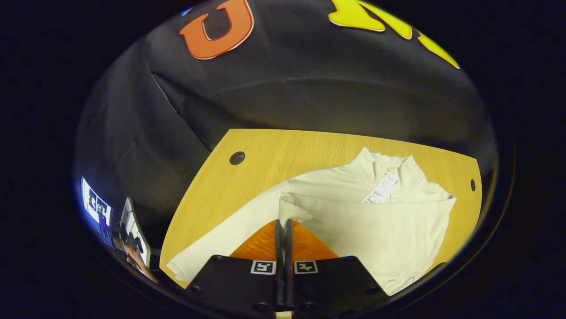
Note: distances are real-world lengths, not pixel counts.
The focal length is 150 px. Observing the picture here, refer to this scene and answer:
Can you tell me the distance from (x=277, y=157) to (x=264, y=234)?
0.309 meters

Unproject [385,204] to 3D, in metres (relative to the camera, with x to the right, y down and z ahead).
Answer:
(0.215, 0.100, 0.234)

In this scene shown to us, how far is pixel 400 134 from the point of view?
0.320 metres

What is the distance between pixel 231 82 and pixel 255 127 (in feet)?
0.712

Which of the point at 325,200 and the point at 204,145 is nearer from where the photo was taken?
the point at 325,200

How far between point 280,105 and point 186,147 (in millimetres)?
556

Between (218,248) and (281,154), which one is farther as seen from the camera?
(281,154)

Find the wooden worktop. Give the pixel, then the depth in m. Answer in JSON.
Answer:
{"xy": [265, 150], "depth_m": 0.435}

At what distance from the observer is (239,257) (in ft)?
0.234

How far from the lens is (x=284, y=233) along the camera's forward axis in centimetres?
11.9

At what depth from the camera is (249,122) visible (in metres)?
0.501

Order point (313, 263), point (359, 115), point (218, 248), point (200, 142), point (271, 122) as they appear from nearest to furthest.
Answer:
1. point (313, 263)
2. point (218, 248)
3. point (359, 115)
4. point (271, 122)
5. point (200, 142)

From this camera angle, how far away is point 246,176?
38.9 cm

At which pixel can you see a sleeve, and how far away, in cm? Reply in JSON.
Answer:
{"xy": [294, 208], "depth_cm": 15.6}

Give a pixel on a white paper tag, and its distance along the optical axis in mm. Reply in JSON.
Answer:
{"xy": [381, 188], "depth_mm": 262}

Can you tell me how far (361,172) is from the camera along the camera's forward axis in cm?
30.4

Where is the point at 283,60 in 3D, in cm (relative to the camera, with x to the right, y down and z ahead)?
(-0.2, -28.6, 26.2)

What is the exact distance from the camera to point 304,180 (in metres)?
0.326

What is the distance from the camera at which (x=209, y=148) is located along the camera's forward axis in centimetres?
72.6

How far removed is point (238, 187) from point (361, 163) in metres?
0.332
